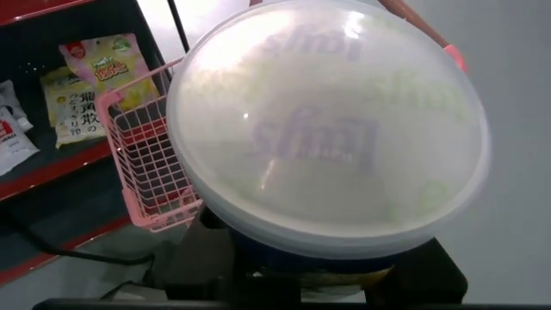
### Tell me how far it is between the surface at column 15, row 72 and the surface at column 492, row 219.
179.1cm.

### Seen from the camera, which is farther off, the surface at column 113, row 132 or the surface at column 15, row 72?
The surface at column 15, row 72.

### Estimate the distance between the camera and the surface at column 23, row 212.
106.1cm.

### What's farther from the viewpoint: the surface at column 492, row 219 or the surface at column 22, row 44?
The surface at column 492, row 219.

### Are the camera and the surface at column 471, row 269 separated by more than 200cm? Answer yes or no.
No.

